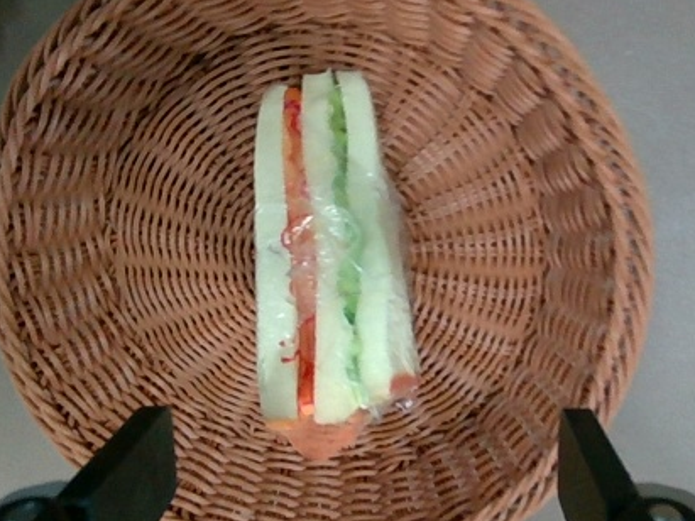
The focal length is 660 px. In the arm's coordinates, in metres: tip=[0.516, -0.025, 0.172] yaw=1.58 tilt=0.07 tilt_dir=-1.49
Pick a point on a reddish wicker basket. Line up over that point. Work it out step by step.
Reddish wicker basket: at (97, 98)
Spot straight below the gripper: (410, 286)
Gap right in the picture ≈ -0.146 m
Gap up in the picture ≈ 0.079 m
Picture right, in the arm's axes = (cos(yaw), sin(yaw)) = (cos(1.58), sin(1.58)) = (-0.009, 1.000)
Picture up, in the arm's axes = (-sin(yaw), cos(yaw)) = (-1.000, -0.009)
Move = gap right · picture right + gap up · picture up = -0.146 · (-0.009, 1.000) + 0.079 · (-1.000, -0.009) = (-0.078, -0.147) m
Target = tip + move = (0.516, -0.025) + (-0.078, -0.147) = (0.438, -0.172) m
Length of the move = √((-0.078)² + (-0.147)²) = 0.166 m
Lined up before the move (within 0.02 m)? 0.166 ≥ 0.02, so no
